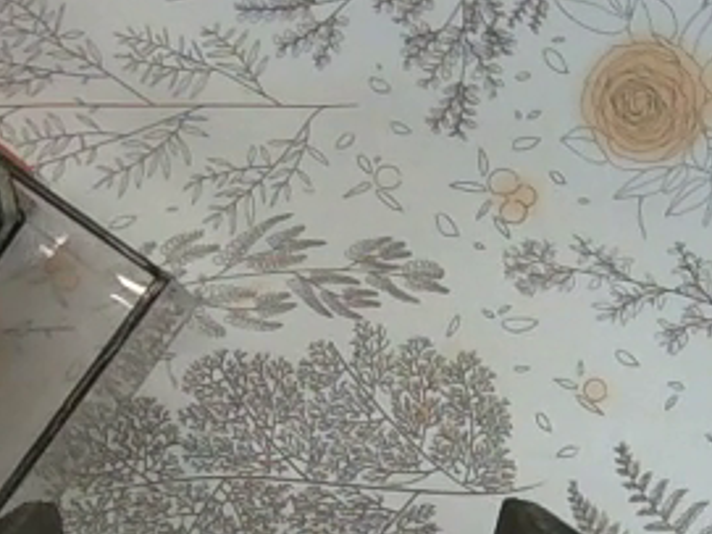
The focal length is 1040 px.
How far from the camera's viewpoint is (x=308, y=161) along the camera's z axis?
334 mm

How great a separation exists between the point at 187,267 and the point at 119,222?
1.02 inches

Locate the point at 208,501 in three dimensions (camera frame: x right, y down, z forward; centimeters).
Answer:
(-4.7, 7.4, 32.1)

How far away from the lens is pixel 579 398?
1.087ft

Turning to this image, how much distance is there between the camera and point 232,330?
1.074 ft

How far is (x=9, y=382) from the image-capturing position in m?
0.321

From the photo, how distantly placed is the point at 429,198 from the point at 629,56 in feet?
0.256

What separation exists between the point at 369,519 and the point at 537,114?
139 millimetres

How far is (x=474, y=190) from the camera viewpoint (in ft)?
1.104

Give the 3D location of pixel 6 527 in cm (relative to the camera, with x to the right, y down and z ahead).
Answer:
(-4.3, 3.2, 12.3)

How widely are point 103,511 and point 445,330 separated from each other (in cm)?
12.3

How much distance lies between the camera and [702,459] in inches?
13.06

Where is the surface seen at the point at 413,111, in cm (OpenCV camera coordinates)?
(1.8, -4.8, 33.8)

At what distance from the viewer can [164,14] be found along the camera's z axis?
336 millimetres

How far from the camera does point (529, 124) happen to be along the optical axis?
1.114ft

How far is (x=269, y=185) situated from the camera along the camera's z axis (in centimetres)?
33.3

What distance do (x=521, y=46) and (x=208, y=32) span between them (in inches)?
3.91

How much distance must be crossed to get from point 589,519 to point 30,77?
0.227m
